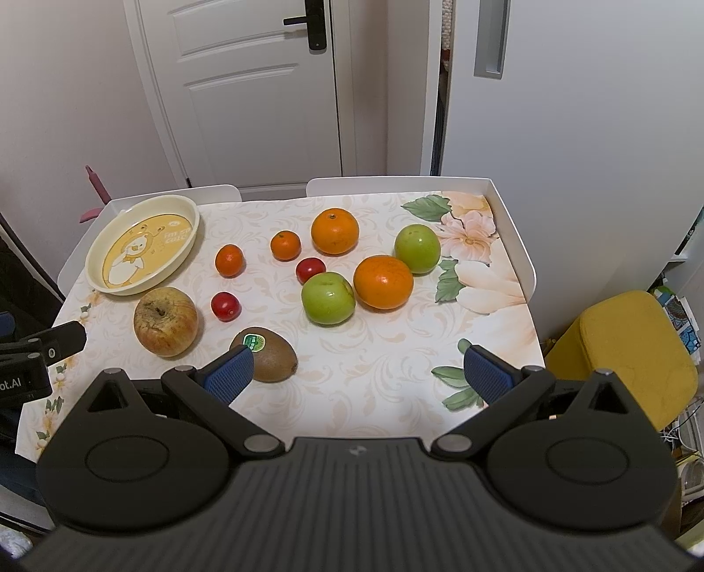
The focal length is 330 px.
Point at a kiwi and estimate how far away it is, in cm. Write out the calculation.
Location: (269, 357)
Endpoints: (246, 327), (285, 380)
Size in pixels = sqrt((285 - 246)**2 + (380 - 327)**2) = 66 px
Actual size ~ 6.1 cm
Depth = focal length * actual size / size in pixels = 330 * 6.1 / 66 = 30.5 cm
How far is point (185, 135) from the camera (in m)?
1.242
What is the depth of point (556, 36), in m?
0.322
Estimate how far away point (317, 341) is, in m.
0.324
